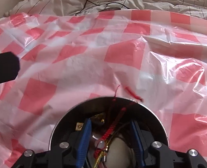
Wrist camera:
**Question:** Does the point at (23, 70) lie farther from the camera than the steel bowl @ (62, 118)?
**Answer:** yes

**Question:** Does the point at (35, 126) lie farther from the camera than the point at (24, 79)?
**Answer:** no

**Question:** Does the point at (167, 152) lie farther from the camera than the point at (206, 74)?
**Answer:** no

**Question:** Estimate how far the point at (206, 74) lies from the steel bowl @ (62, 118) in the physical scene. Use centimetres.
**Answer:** 22.1

